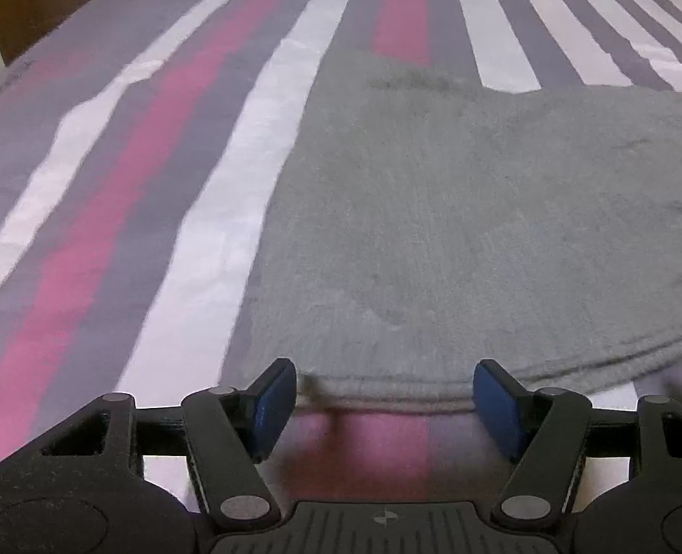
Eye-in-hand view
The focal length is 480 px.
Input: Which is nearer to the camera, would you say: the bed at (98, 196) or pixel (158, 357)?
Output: Pixel (158, 357) is closer.
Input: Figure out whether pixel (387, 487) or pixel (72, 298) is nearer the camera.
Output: Pixel (387, 487), I think.
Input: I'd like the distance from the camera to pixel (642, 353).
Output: Its depth is about 16.3 centimetres.
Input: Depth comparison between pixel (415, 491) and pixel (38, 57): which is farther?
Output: Pixel (38, 57) is deeper.
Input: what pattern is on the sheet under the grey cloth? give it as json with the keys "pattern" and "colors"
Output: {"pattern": "stripes", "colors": ["pink", "white", "grey-purple"]}
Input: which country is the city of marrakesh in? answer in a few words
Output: it's in morocco
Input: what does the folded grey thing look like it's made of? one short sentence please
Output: it looks like it's made of soft fabric.
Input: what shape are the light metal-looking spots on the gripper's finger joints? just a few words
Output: round, like small discs
